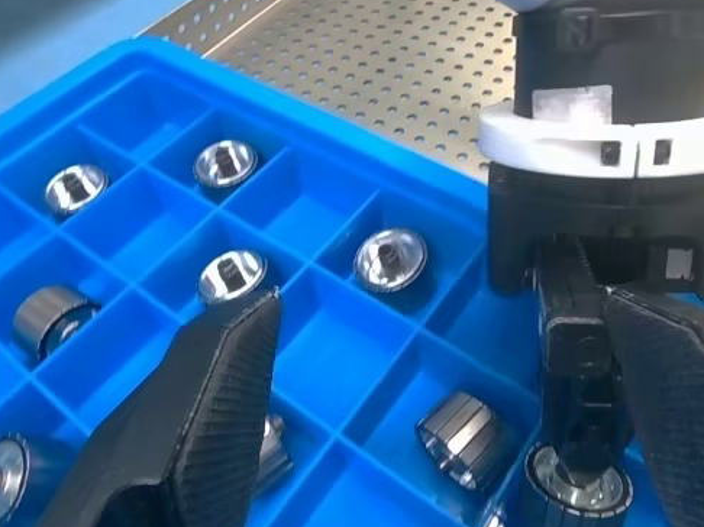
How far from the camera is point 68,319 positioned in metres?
0.252

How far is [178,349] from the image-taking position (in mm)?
80

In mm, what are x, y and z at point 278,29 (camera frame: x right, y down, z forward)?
(-58, -186, 449)

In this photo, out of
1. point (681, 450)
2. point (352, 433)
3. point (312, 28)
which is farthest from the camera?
point (312, 28)

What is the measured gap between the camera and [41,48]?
464mm

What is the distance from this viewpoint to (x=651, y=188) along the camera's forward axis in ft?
0.430

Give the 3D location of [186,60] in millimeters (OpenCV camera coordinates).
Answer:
(-93, -115, 320)

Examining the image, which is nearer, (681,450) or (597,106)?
(681,450)

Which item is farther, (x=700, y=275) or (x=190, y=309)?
(x=190, y=309)

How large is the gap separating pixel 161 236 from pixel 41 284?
0.060 m

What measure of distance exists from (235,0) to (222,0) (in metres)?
0.011

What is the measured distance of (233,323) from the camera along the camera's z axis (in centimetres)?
8.6

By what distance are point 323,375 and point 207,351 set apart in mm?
168

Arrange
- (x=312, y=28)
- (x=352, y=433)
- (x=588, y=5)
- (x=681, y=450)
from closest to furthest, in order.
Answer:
(x=681, y=450)
(x=588, y=5)
(x=352, y=433)
(x=312, y=28)

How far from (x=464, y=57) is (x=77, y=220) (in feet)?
0.902

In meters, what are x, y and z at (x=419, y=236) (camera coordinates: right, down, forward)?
(0.031, -0.012, 0.259)

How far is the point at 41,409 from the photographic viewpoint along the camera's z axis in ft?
0.758

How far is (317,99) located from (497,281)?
26.5 cm

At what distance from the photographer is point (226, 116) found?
312mm

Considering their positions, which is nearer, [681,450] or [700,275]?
[681,450]

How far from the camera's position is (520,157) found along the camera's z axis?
0.133 m

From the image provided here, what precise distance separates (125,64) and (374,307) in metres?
0.220

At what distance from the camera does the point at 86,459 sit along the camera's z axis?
6.4cm
